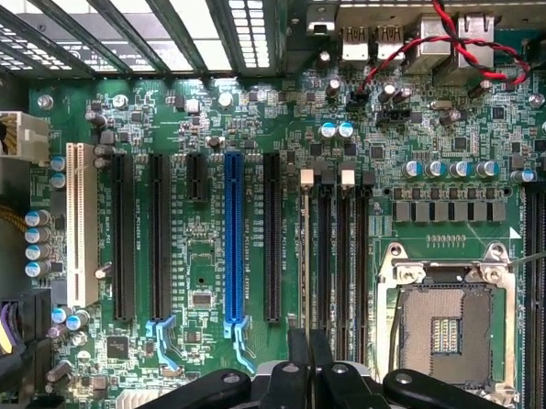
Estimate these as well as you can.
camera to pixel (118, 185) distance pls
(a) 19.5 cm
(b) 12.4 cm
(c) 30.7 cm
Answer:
(a) 19.5 cm
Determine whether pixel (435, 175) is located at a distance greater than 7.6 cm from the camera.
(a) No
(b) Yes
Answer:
(b) Yes
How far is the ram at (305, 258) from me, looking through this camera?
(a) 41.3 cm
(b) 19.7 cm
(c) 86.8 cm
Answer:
(b) 19.7 cm
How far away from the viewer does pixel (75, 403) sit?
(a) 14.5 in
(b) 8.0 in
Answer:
(b) 8.0 in
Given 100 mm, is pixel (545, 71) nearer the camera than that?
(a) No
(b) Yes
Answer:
(a) No
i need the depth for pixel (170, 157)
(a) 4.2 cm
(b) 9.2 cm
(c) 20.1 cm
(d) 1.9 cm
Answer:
(c) 20.1 cm
